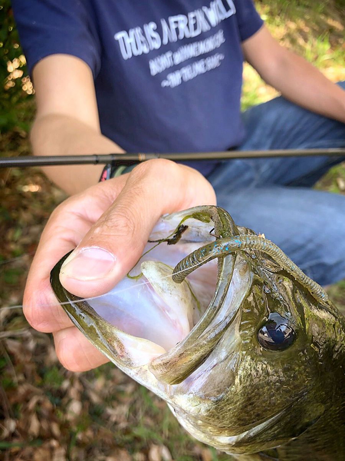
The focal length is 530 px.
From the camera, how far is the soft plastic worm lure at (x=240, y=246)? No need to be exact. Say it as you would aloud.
Twenty-eight centimetres.

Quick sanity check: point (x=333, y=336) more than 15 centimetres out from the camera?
Yes.

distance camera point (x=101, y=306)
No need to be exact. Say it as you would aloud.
Thirty-three centimetres.

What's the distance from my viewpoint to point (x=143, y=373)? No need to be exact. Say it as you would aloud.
Thirty centimetres.

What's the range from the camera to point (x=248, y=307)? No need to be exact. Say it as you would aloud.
Thirty centimetres.

